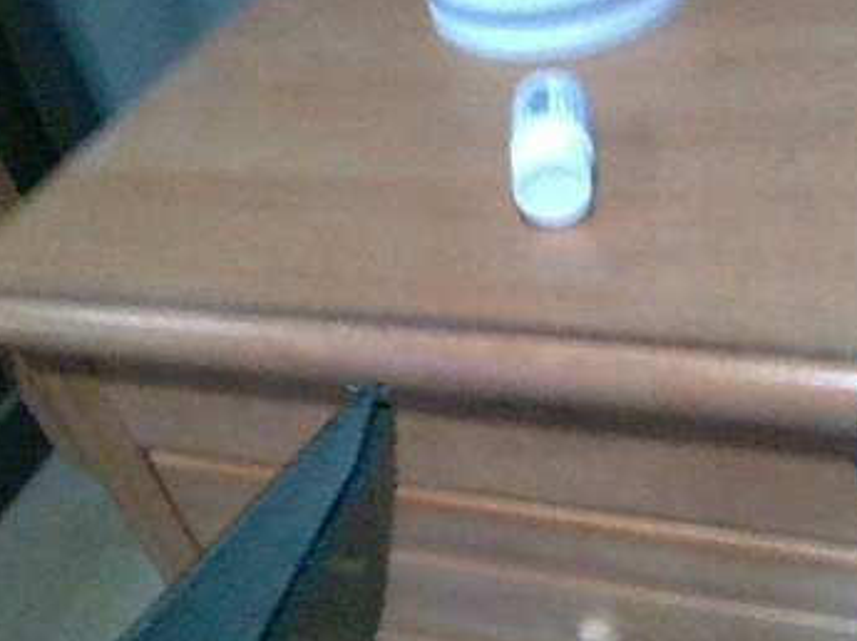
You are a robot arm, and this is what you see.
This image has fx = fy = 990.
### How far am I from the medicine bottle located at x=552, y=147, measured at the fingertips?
223 mm

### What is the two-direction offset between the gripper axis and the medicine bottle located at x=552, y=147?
4 mm left; 77 mm down

